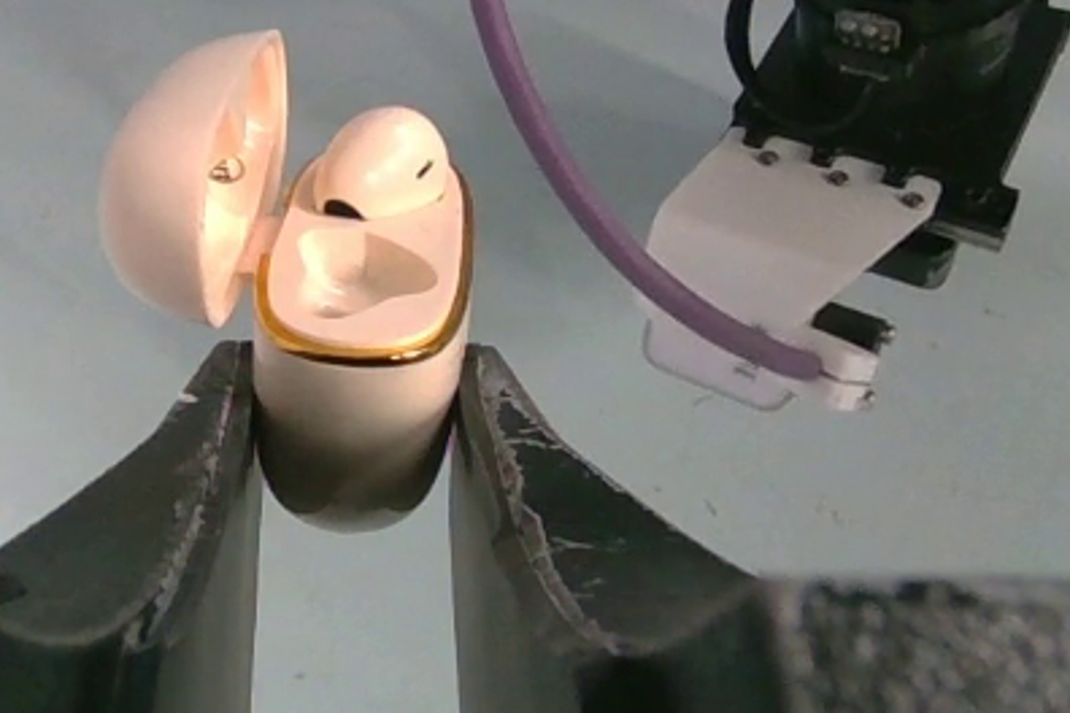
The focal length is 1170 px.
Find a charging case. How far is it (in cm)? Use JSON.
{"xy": [217, 230], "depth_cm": 11.9}
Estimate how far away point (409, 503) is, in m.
0.128
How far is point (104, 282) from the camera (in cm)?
43.2
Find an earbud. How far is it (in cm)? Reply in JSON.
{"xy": [385, 168], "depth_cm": 14.0}
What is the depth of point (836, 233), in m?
0.300
